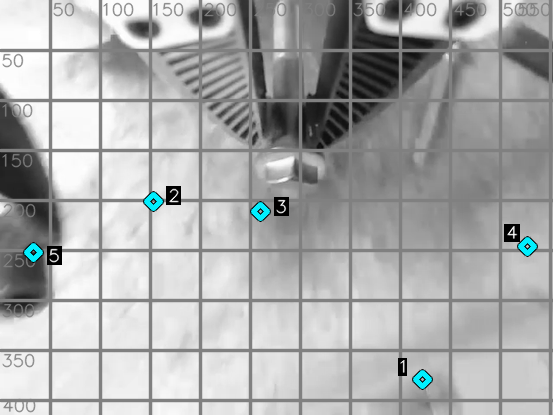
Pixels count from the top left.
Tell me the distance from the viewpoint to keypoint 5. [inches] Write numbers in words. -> Five inches
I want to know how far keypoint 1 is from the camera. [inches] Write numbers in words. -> Eight inches
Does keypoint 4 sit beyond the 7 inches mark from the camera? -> Yep
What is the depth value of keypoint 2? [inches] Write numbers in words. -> Ten inches
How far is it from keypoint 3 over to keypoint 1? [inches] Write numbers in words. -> Five inches
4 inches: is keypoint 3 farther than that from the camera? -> Yep
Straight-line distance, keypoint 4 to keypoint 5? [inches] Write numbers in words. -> Ten inches
